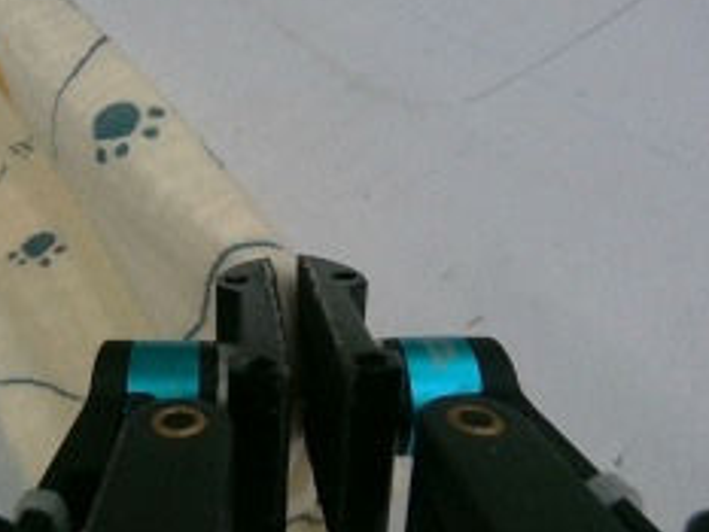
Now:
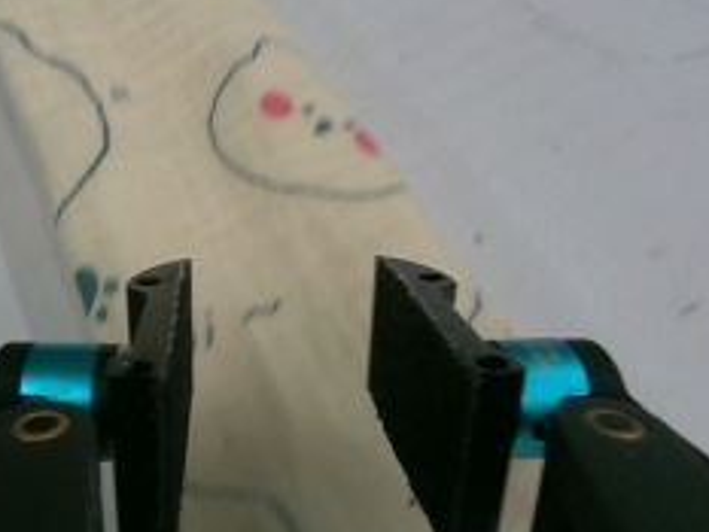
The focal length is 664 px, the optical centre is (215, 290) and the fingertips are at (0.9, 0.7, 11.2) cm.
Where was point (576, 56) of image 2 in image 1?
[384, 110]
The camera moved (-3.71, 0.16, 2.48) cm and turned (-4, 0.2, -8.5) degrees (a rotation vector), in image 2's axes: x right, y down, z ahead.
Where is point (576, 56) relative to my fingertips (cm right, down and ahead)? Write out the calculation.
In image 1: (384, 110)
Lens distortion: small
Without the rotation = (384, 110) rotated by (4, -0.2, 8.5) degrees = (414, 87)
Disparity in x = 414 - 576 = -162 px
Pixels from centre = 414 - 215 = 199 px
Depth = (focal length * move right - pixels from centre * move ahead) / disparity = (664 * (-3.71) - 199 * 2.48) / (-162) = (-2463.44 - 493.52) / (-162) = -2956.96 / (-162) = 18.3 cm
Right of the camera = (x - centre x) * depth / focal length = (576 - 215) * 18.3 / 664 = 9.9 cm
Down from the camera = (y - centre y) * depth / focal length = (56 - 290) * 18.3 / 664 = -6.4 cm
From the fingertips = (right, down, depth) - fingertips = (9.9, -6.4, 18.3) - (0.9, 0.7, 11.2) = (9.0, -7.1, 7.1) cm
Would closing now pinch that exact spot? no
